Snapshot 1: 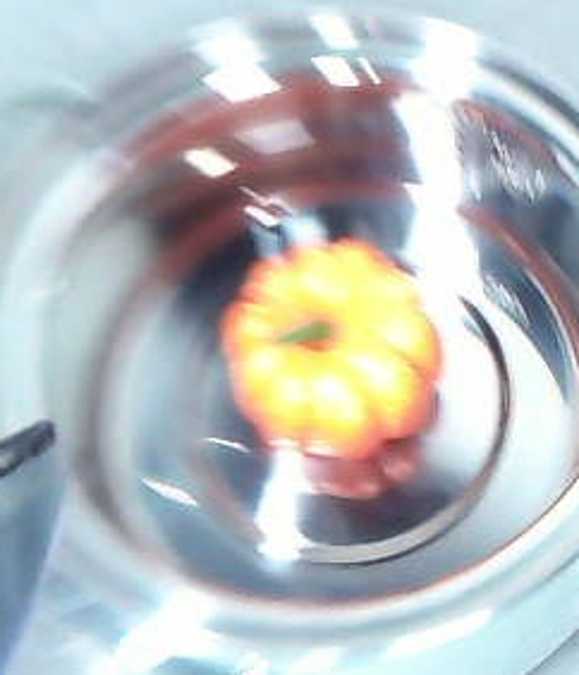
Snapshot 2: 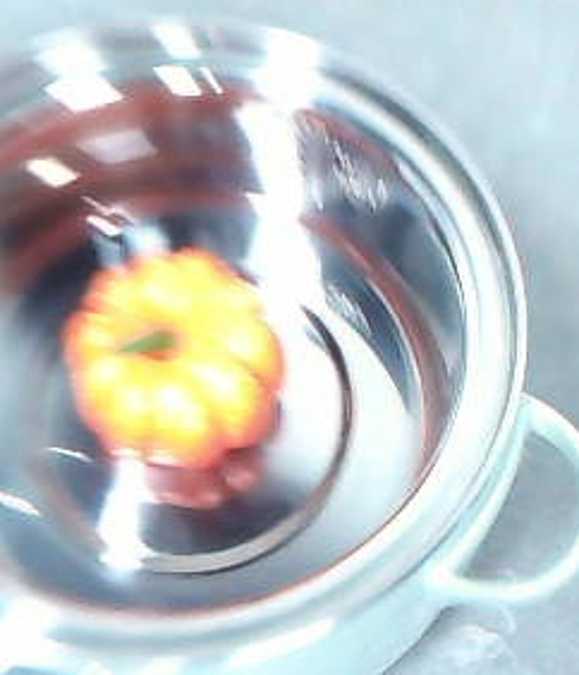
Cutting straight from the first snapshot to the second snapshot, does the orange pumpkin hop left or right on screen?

Left.

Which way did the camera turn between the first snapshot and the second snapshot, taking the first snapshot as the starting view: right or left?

Right.

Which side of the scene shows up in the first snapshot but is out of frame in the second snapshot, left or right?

Left.

